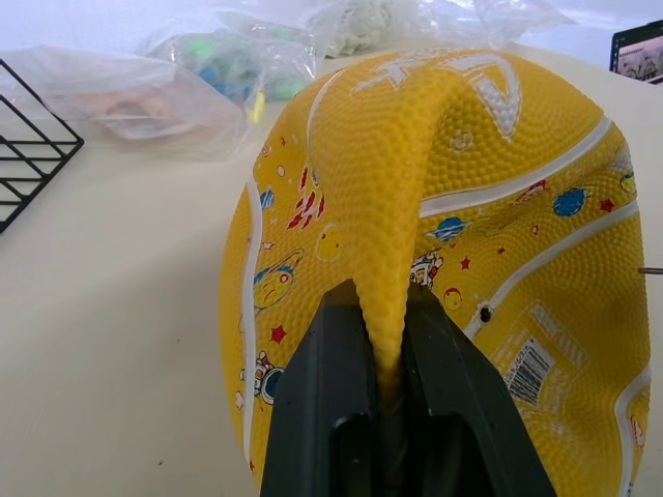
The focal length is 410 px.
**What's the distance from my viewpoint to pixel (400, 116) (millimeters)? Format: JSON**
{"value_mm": 72}

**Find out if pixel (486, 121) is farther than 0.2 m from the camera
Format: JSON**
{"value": false}

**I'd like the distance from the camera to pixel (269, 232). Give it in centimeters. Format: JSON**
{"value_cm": 13.3}

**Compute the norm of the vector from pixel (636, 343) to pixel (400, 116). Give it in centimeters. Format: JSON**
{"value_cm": 14.0}

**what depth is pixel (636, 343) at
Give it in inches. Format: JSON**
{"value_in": 5.9}

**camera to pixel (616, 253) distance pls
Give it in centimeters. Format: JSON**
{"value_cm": 15.0}

